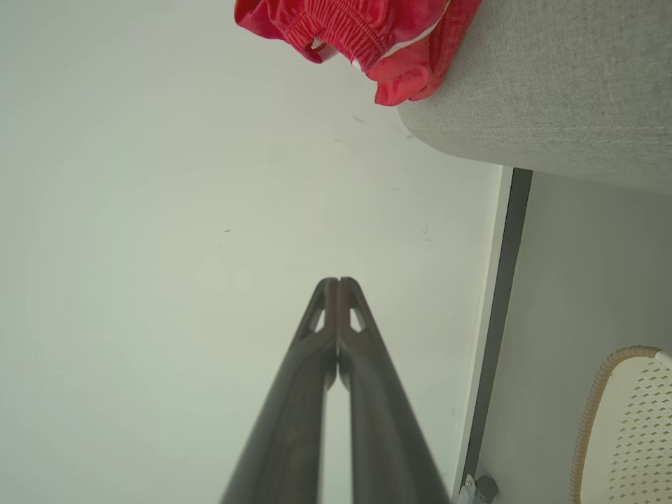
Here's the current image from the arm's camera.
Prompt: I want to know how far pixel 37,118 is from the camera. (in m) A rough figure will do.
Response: Estimated at 0.55 m.

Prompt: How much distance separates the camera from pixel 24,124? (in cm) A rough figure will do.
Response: Somewhere near 55 cm.

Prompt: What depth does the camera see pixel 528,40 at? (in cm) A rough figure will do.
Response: I'd say 18 cm.

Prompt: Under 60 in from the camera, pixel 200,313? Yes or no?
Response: Yes

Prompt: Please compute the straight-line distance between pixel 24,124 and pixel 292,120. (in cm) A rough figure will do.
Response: Around 42 cm.

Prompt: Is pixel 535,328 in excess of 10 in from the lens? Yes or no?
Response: Yes

